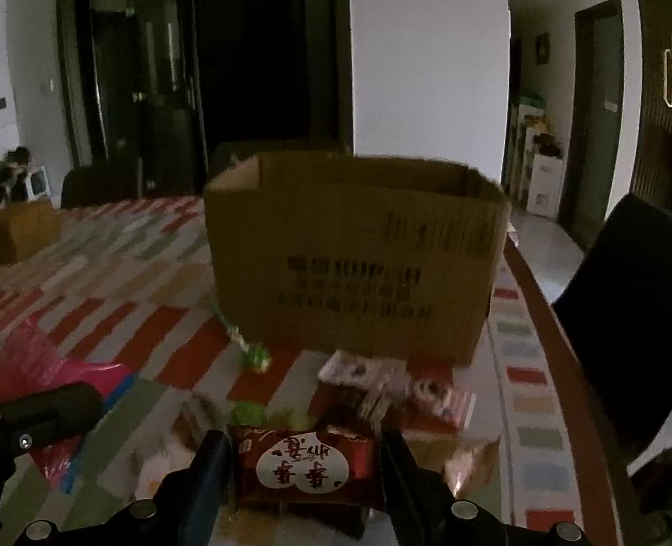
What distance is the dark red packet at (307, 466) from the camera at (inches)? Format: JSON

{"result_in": 3.7}

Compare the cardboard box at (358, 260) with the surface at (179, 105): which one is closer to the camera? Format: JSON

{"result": "cardboard box at (358, 260)"}

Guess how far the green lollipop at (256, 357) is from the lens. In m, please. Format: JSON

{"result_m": 0.292}

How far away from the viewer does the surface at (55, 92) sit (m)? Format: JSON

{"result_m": 1.481}

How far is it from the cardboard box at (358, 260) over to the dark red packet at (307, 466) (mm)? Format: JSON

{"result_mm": 195}

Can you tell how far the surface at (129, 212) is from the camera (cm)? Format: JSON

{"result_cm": 76.6}

